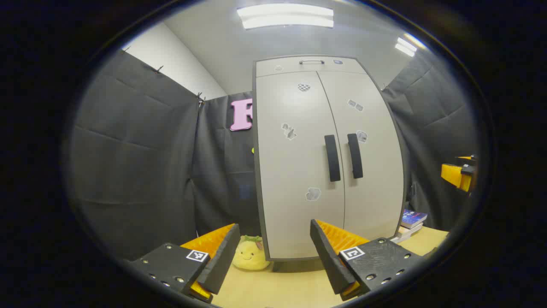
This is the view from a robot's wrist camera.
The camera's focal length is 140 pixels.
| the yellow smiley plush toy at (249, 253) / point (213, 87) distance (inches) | 96.5 |
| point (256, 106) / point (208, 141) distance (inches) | 28.7 |
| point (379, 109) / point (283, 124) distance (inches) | 15.1 |
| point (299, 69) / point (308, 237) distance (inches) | 27.3 |
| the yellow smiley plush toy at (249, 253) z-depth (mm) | 450 |
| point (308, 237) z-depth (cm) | 35.0 |
